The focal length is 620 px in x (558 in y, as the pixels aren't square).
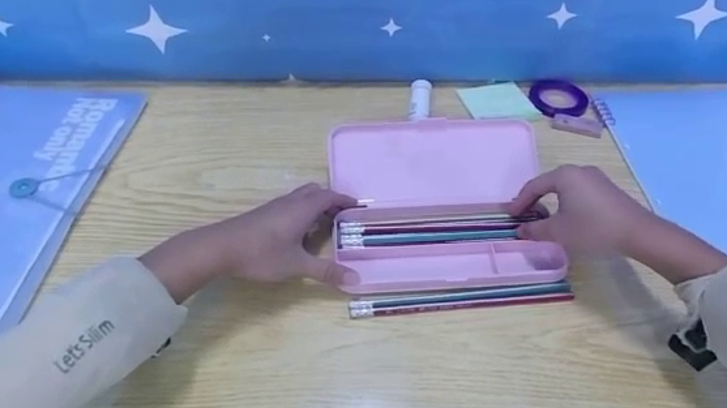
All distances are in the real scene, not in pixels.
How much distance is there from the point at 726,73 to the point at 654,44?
110mm

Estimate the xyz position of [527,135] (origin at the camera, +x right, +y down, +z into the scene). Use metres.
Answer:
(0.161, -0.076, 0.595)

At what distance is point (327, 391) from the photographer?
0.48 metres

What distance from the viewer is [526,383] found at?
478mm

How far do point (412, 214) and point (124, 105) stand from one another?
0.36 m

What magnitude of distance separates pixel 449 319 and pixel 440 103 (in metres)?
0.30

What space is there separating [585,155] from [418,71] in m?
0.22

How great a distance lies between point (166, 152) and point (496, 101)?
14.60 inches

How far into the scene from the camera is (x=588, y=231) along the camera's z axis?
1.577ft

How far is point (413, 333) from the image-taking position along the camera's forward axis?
51.0 cm

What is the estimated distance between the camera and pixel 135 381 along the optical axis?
1.602ft

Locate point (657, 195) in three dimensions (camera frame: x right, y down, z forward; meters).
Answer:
(0.289, -0.009, 0.598)

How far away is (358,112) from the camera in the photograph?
26.71 inches

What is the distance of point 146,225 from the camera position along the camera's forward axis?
1.914ft

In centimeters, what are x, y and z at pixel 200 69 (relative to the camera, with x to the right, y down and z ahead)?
(-18.8, -17.3, 70.3)

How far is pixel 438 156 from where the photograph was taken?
58.8 cm

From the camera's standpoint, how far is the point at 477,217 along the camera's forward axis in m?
0.58

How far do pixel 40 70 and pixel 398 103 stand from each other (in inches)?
16.24
